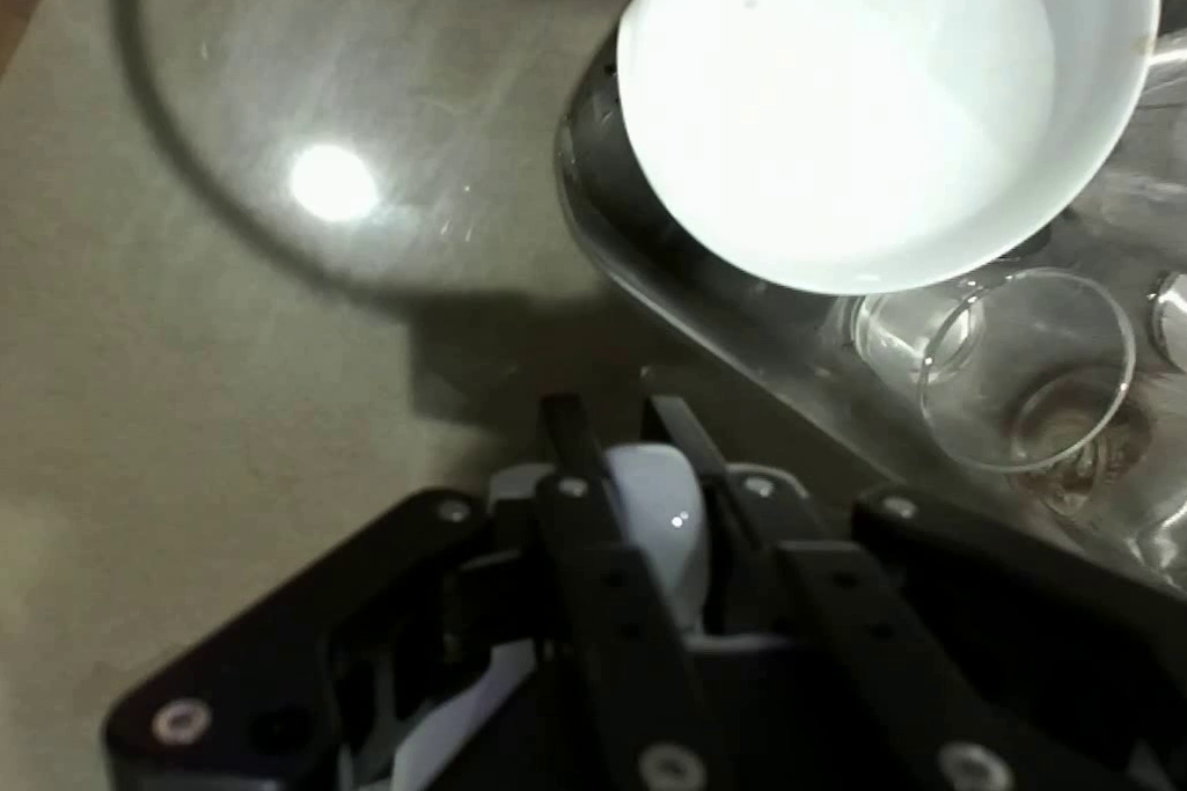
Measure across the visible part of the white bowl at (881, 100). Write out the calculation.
Physical span: about 15.3 cm
Edges: (625, 125), (1125, 125)
Span in the image = 1125 - 625 = 500 px
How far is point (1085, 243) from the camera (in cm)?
32.5
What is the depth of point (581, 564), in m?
0.097
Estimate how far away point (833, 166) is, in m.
0.296
